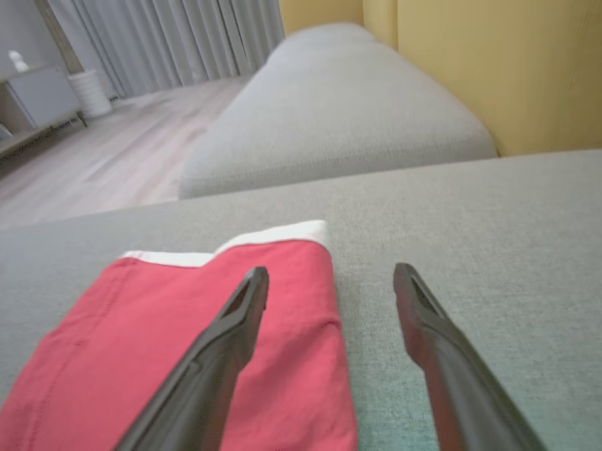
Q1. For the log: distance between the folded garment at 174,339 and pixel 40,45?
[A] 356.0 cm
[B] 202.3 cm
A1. A

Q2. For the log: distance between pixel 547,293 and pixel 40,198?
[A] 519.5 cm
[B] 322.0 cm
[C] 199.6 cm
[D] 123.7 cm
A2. C

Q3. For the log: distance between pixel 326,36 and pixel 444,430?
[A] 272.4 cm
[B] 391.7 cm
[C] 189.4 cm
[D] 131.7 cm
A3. C

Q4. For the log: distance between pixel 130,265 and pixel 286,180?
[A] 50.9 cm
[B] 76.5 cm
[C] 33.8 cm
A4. C

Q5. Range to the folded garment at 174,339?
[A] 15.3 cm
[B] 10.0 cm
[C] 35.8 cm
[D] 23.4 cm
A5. A

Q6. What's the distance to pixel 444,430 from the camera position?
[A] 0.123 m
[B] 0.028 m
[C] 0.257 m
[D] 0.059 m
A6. D

